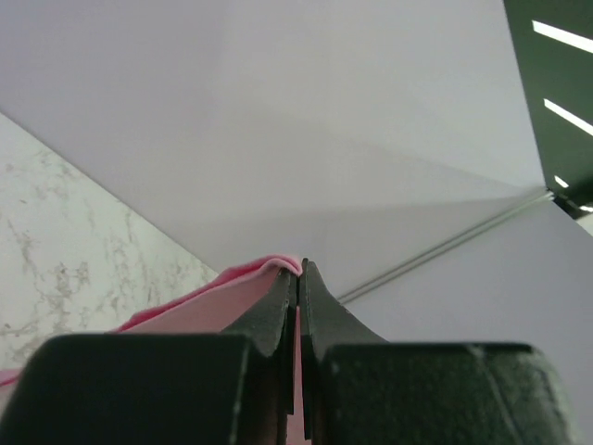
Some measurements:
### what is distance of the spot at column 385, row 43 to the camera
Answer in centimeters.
72.3

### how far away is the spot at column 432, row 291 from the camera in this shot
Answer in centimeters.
108.1

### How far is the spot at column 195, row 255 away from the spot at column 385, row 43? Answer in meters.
0.715

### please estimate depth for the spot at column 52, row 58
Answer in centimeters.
66.0

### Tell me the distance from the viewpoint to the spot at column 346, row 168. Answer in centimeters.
90.4

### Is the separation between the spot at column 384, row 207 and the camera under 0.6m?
nope

